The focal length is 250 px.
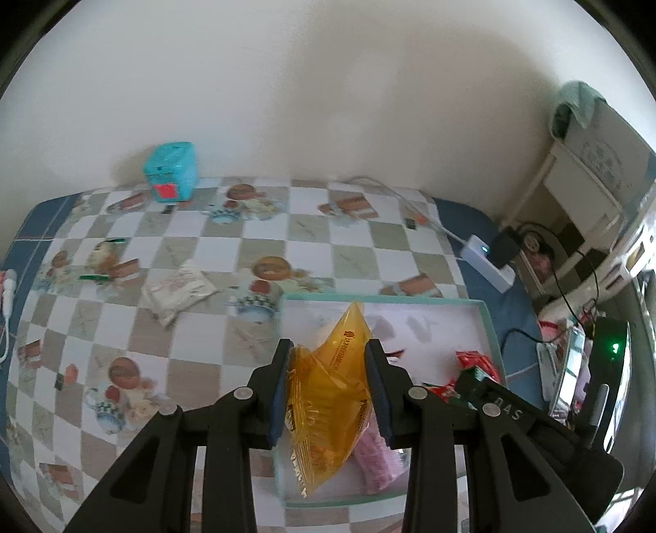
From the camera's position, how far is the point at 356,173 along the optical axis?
447 millimetres

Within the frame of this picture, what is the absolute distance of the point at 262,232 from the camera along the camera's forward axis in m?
0.361

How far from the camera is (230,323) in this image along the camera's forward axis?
0.278 m

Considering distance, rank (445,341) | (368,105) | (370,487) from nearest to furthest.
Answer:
(370,487) → (445,341) → (368,105)

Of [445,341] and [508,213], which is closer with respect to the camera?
[445,341]

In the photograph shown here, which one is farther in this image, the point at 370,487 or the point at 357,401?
the point at 370,487

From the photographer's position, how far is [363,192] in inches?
17.24

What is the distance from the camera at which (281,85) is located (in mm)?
298

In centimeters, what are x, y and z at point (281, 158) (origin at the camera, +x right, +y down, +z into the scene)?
(-8.2, -22.0, 40.7)

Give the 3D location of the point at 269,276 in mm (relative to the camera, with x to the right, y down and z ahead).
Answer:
(-75, -7, 322)

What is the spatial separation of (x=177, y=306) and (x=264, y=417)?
0.249 metres

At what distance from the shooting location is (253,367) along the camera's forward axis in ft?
0.840

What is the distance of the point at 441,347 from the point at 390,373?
0.842ft

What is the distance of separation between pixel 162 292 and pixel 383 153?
42.3 cm

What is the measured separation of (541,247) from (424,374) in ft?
1.970

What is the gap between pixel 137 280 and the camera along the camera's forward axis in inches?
11.05

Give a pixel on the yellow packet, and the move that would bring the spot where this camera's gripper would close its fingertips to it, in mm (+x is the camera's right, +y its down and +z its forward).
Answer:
[328,410], offset (1, 24, -26)

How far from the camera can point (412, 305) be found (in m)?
0.316
